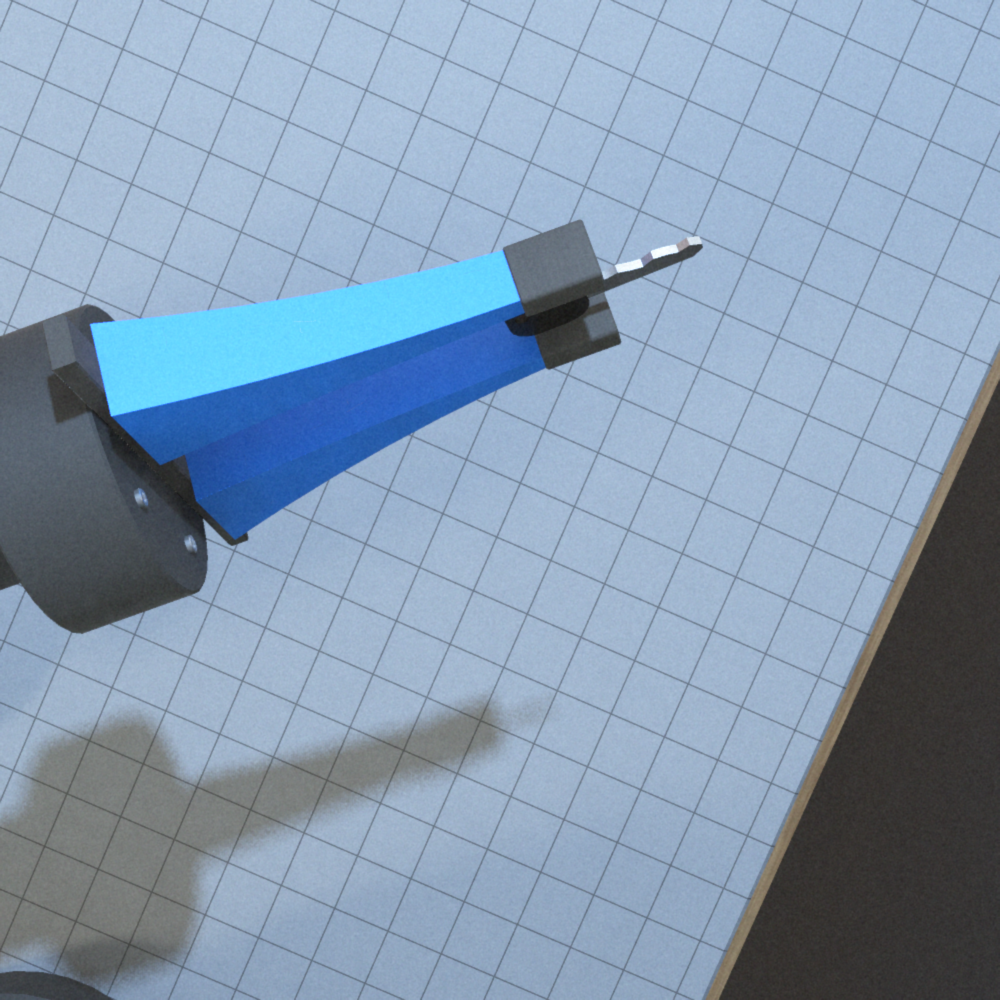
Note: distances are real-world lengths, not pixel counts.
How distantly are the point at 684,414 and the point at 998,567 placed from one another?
2.146 feet

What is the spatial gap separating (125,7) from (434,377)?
13.32 inches

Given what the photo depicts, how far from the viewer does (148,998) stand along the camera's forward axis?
28.70 inches

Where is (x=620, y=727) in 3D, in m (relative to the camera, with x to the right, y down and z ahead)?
(0.051, 0.096, 0.721)

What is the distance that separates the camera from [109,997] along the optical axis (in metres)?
0.725

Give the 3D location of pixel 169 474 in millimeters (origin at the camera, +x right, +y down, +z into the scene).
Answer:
(-85, -7, 442)

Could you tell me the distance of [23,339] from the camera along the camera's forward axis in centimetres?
42.0

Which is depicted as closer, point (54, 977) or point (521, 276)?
point (521, 276)

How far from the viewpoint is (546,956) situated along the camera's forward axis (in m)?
0.727

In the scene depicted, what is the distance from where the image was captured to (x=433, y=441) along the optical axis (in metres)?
0.714

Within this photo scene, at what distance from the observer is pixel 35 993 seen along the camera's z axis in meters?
0.701

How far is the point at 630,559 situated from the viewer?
28.23 inches

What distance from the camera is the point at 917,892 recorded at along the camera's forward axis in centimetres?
116.5

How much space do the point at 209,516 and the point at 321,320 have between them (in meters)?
0.084

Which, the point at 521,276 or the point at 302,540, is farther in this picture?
the point at 302,540

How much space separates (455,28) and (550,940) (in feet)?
1.260

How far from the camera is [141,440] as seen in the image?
0.409 meters

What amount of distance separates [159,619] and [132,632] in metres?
0.013

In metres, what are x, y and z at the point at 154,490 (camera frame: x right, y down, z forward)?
(-0.087, -0.002, 0.433)

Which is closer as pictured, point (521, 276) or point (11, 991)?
point (521, 276)
